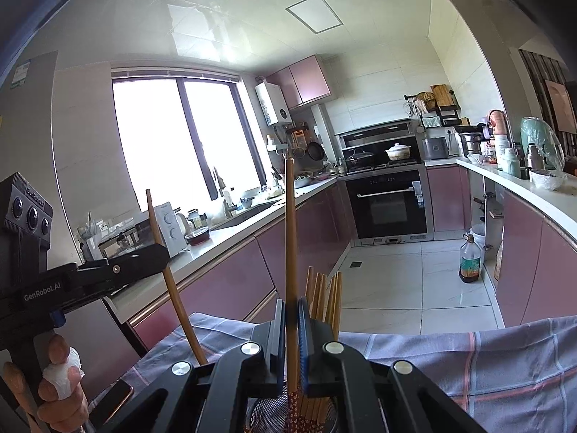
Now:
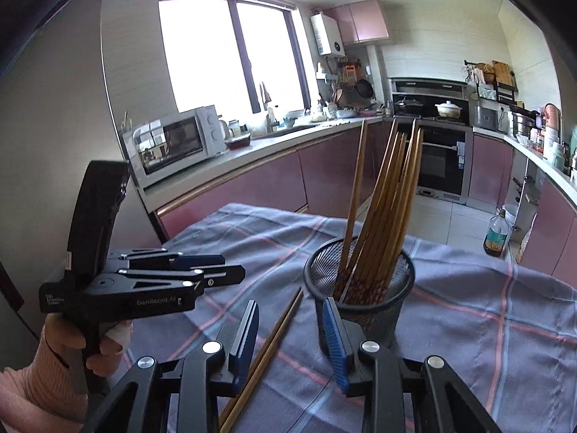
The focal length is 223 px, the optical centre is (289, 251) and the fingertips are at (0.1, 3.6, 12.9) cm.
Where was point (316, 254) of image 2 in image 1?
[254, 410]
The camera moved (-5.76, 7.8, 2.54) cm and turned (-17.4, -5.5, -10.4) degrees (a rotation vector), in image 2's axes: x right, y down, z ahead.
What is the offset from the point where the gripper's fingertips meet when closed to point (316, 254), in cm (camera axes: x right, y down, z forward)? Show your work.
In image 1: (254, 410)
Lens distortion: too large to triangulate
Depth ≈ 19.3 cm
Right of the camera = (x - centre x) · depth / focal length = (316 - 289) · 19.3 / 223 = 2.3 cm
Down from the camera = (y - centre y) · depth / focal length = (254 - 251) · 19.3 / 223 = 0.3 cm
From the fingertips = (right, down, depth) - fingertips = (2.3, 0.3, 19.3) - (0.1, 3.6, 12.9) = (2.2, -3.3, 6.4) cm
Between the fingers? no
